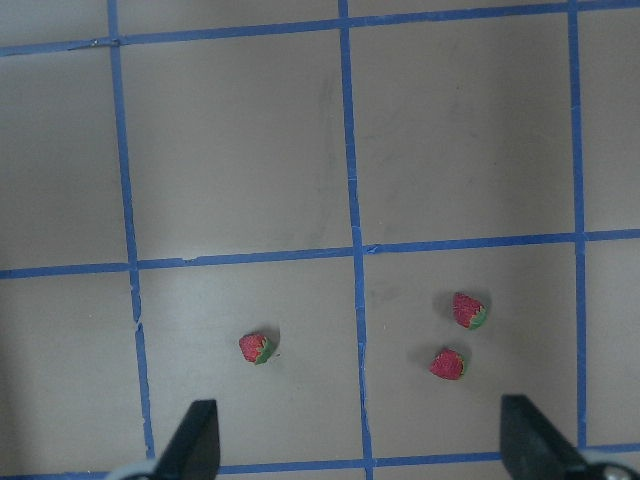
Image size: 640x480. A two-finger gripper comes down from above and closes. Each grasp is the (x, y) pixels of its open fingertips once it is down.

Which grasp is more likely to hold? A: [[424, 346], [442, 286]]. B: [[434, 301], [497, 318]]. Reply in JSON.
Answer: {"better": "B", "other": "misses"}

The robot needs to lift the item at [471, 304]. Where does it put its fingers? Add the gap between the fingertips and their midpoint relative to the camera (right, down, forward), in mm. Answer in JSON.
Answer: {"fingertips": [[450, 329], [480, 291]], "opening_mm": 51, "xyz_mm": [153, 73, 494]}

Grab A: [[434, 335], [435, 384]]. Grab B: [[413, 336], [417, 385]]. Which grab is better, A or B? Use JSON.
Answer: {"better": "A", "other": "misses"}

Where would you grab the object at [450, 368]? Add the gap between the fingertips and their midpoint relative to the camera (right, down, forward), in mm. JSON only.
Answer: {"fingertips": [[422, 374], [465, 344]], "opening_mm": 56, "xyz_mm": [132, 127, 499]}

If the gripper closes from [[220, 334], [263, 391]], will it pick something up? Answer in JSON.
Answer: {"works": false, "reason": "slips"}

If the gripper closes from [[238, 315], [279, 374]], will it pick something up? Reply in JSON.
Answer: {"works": true}

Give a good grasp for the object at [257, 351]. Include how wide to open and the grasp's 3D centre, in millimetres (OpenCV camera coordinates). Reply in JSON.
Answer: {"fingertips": [[232, 333], [280, 356]], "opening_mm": 58, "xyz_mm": [-70, 112, 501]}

